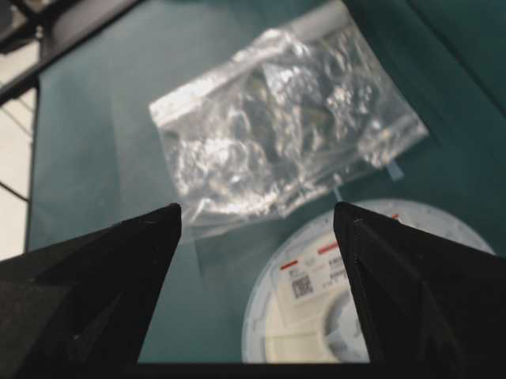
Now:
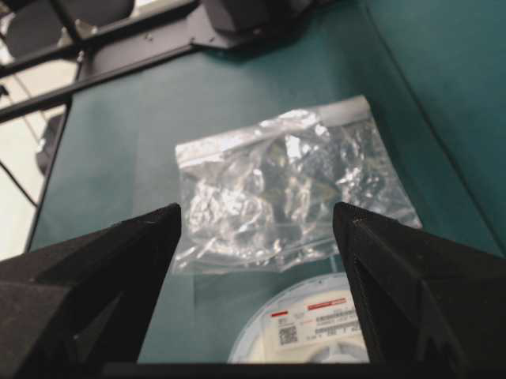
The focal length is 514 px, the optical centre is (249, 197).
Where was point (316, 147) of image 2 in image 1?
[297, 69]
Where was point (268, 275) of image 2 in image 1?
[271, 224]
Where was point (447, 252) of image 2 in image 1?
on the gripper
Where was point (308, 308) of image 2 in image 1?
[318, 252]
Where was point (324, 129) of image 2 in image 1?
[302, 46]
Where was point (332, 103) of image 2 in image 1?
[305, 15]
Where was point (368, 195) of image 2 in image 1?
[363, 110]
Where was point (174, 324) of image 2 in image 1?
[184, 297]
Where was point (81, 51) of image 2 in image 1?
[38, 26]
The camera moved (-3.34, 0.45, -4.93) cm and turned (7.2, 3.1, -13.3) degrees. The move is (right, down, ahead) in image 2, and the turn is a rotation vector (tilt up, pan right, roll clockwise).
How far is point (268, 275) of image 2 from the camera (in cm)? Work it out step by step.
Match in image 1: (271, 224)
Lens distortion: small
Corrected for the turn = (271, 224) rotated by (-7.2, -3.1, 13.3) degrees = (229, 290)
Parallax in x = 229 - 268 = -39 px
Pixels from centre = 229 - 249 = -20 px
Depth = (focal length * move right - pixels from centre * move ahead) / parallax = (514 * (-3.34) - (-20) * (-4.93)) / (-39) = (-1716.76 - 98.6) / (-39) = -1815.36 / (-39) = 46.5 cm
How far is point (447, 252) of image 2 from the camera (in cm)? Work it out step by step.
Match in image 1: it moves with the camera, so can't triangulate
Depth by eye ≈ 9.7 cm
